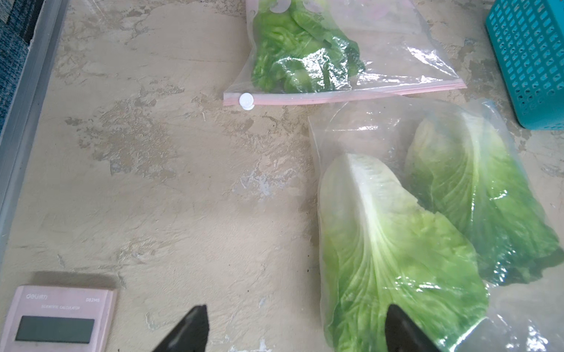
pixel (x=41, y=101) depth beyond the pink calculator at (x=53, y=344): 0.082 m
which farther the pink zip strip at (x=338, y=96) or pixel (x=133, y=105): pixel (x=133, y=105)
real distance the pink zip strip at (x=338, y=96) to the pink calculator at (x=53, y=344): 0.338 m
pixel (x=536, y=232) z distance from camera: 0.195 m
